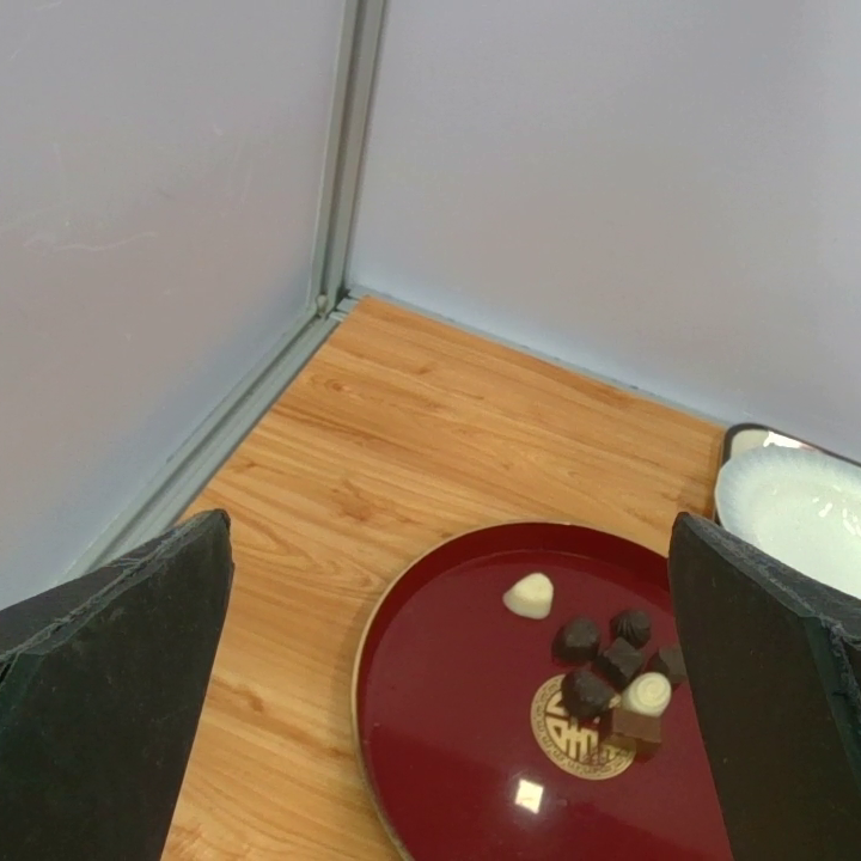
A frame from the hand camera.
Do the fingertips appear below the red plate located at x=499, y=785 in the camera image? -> No.
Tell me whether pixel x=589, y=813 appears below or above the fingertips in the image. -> Pixel x=589, y=813 appears below the fingertips in the image.
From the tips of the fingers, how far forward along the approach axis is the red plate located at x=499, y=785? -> Something like 5.4 centimetres.
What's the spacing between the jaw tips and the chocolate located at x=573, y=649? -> The fingertips are 39.7 centimetres from the chocolate located at x=573, y=649.
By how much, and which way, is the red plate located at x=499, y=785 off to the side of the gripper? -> That's 2.6 centimetres to the right.
